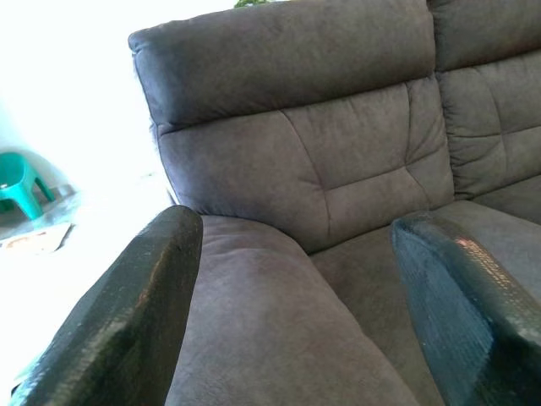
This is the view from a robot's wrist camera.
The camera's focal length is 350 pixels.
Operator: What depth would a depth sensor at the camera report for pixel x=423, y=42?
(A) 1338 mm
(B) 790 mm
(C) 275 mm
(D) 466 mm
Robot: B
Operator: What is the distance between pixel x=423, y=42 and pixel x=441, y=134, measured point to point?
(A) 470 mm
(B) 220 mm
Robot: B
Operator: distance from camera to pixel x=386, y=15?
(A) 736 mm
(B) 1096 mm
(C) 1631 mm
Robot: A
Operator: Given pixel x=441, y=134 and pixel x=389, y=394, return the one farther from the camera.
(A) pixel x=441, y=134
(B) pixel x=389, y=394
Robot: A
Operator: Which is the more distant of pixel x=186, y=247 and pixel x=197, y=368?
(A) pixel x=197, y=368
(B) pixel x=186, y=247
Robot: A
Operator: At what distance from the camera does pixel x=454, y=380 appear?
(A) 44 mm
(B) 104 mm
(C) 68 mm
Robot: C
